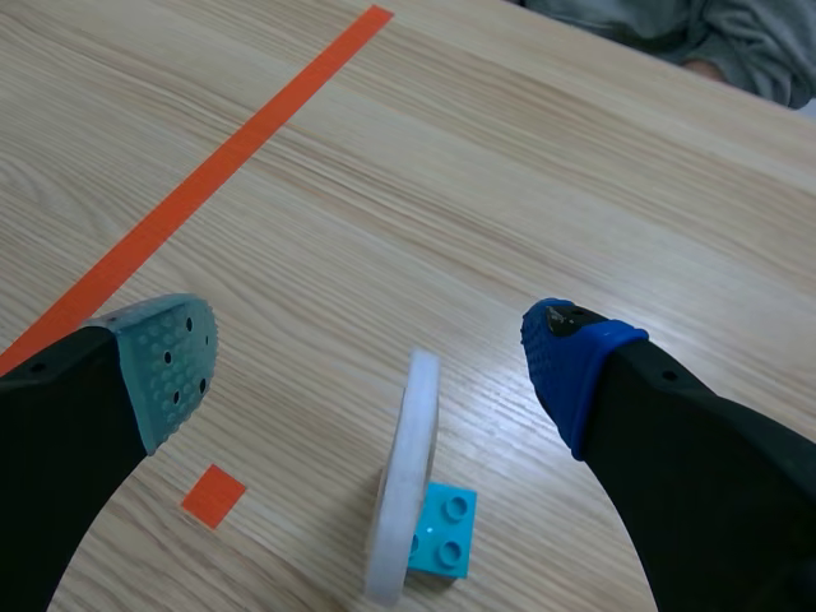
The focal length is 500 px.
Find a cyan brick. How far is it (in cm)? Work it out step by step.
Pixel: (443, 534)
Opposite edges: (436, 575), (454, 486)
Span in pixels = √((454 - 436)² + (575 - 486)²) = 91 px
Real span ≈ 3.3 cm
Depth = focal length × real span / span in pixels = 500 × 3.3 / 91 = 18.1 cm
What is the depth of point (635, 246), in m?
0.286
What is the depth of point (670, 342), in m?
0.259
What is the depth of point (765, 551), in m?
0.063
